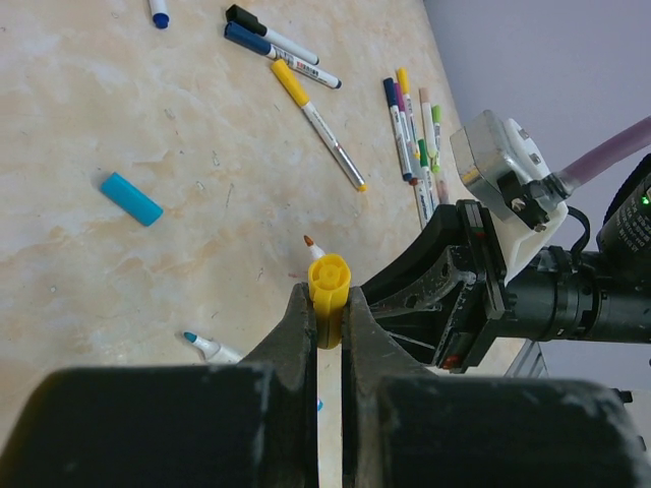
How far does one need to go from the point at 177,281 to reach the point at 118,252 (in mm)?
35

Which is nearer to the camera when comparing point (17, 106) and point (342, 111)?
point (17, 106)

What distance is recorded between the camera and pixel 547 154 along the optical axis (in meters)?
0.714

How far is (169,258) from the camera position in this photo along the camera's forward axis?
220 mm

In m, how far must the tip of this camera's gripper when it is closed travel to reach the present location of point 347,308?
0.032

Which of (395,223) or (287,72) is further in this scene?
(395,223)

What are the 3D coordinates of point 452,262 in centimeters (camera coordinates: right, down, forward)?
(6.3, 0.9, 20.6)

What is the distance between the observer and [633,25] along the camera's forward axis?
62.8 centimetres

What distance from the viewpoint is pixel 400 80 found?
549 millimetres

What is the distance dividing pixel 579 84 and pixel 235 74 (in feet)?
2.113

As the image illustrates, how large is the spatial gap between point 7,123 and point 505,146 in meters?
0.221

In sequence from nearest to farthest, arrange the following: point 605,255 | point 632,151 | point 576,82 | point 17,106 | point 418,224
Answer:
1. point 632,151
2. point 17,106
3. point 605,255
4. point 418,224
5. point 576,82

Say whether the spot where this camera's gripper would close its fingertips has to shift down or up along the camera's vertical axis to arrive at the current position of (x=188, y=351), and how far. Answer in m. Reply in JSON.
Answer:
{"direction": "down", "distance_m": 0.039}

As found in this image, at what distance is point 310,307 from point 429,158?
0.497 m

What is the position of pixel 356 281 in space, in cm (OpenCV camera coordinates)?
(2.3, 3.2, 35.4)

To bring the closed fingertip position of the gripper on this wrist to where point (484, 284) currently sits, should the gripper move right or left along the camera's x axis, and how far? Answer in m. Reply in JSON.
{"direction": "right", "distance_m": 0.079}

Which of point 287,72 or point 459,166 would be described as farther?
point 287,72

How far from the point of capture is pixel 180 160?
242 millimetres

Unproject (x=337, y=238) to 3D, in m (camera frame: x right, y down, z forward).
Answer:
(0.006, -0.006, 0.348)

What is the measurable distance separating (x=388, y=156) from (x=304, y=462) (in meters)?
0.433

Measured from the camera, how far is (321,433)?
7.3cm

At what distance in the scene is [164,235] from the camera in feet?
0.724

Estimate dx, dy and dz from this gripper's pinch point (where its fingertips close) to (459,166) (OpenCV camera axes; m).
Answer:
(0.059, -0.056, 0.036)

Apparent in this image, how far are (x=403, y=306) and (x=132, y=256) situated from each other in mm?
152

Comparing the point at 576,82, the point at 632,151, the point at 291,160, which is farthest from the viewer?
the point at 576,82

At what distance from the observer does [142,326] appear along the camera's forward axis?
0.199 metres

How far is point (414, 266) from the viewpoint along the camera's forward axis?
0.811 ft
